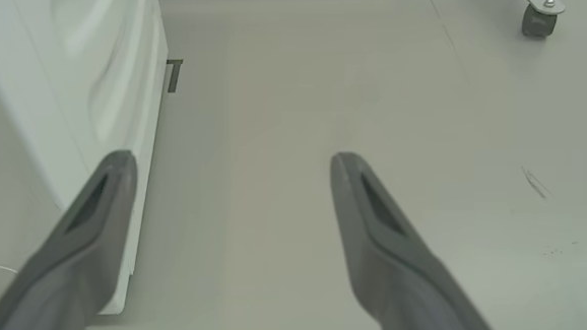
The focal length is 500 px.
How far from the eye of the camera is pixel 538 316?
0.533m

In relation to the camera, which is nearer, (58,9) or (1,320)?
(1,320)

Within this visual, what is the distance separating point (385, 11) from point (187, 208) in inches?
20.79

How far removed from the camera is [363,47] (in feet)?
2.738

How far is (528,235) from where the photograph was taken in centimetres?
59.9

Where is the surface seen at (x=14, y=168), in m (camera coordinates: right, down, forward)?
(-0.185, 0.001, 0.303)

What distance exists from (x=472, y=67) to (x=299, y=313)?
0.487 m

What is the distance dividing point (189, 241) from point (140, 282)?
7.4 cm

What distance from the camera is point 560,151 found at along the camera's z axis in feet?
2.250

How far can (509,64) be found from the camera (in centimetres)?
80.4

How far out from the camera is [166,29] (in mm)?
865

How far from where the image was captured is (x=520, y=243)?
59.1cm

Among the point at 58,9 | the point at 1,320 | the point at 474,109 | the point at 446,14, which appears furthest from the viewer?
the point at 446,14

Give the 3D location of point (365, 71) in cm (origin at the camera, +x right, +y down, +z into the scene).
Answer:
(10.3, -14.8, 79.4)

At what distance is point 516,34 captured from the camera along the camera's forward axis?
859 mm

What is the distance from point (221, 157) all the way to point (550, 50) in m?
0.542

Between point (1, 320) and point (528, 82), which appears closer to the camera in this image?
point (1, 320)

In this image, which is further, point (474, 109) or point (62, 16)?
point (474, 109)

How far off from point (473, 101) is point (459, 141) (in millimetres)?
90

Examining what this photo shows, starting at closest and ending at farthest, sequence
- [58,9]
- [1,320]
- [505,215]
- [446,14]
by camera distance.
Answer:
[1,320], [58,9], [505,215], [446,14]

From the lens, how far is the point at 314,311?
0.525 meters

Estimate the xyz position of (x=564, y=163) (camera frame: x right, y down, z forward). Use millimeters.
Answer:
(328, -3, 671)

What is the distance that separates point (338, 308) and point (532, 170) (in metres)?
0.315
